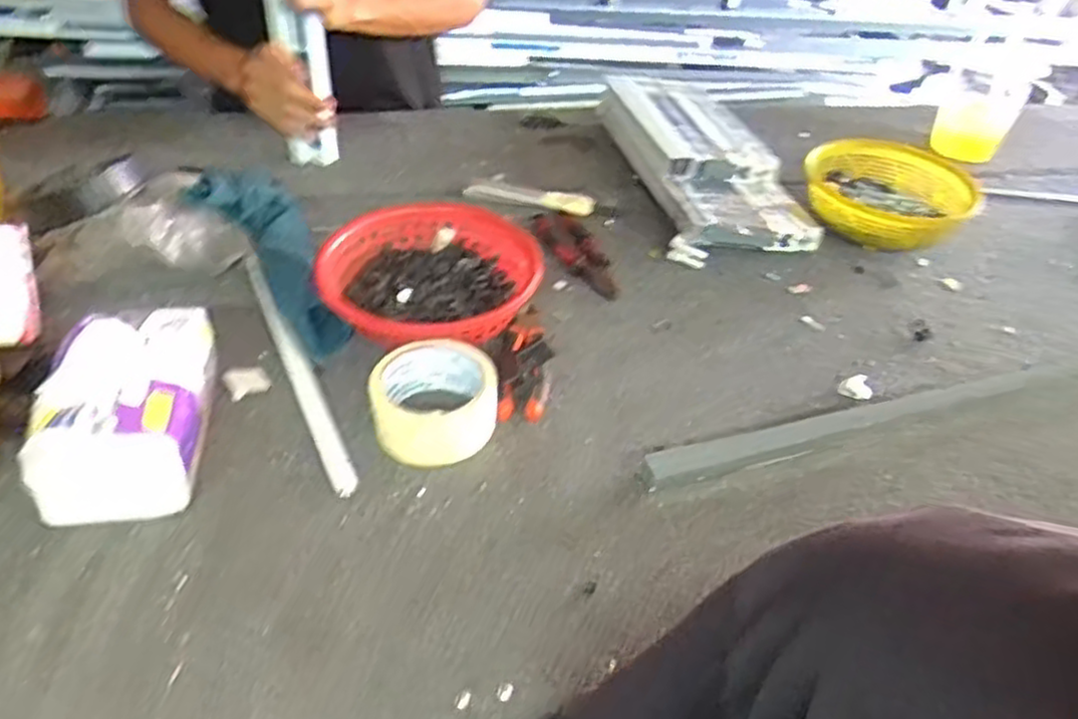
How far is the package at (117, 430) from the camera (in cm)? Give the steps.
Edges: (117, 315), (117, 522)
Real span ≈ 14.9 cm
Apparent span = 522 - 315 = 207 px
Focal length ≈ 750 px
Distance = focal length · real span / apparent span = 750 · 14.9 / 207 = 54.0 cm
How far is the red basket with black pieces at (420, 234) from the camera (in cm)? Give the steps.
Edges: (313, 281), (544, 269)
Real span ≈ 21.3 cm
Apparent span = √((544 - 313)² + (281 - 269)²) = 231 px
Distance = focal length · real span / apparent span = 750 · 21.3 / 231 = 69.2 cm
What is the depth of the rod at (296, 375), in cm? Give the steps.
Edges: (251, 253), (350, 496)
Real span ≈ 22.8 cm
Apparent span = √((350 - 251)² + (496 - 253)²) = 262 px
Distance = focal length · real span / apparent span = 750 · 22.8 / 262 = 65.3 cm
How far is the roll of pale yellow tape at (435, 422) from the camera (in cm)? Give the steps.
Edges: (368, 402), (498, 402)
Real span ≈ 10.4 cm
Apparent span = 498 - 368 = 130 px
Distance = focal length · real span / apparent span = 750 · 10.4 / 130 = 60.0 cm
